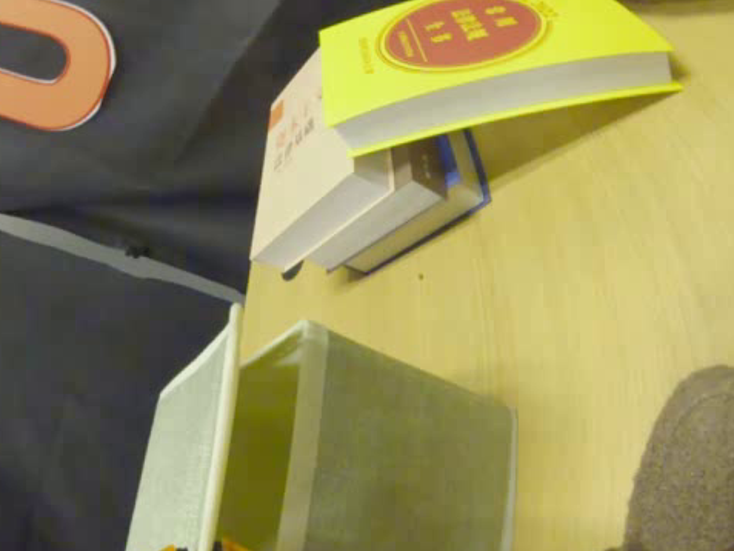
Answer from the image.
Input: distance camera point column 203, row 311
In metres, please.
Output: Point column 203, row 311 sits about 1.030 m away.
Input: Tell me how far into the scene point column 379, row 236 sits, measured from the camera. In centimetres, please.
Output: 43.1 cm or so.
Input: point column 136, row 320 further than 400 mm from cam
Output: Yes
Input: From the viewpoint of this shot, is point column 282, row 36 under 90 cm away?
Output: Yes
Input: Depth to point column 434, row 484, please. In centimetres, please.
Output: Looks like 21.0 cm.
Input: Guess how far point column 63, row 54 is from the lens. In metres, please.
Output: Roughly 0.540 m from the viewpoint.
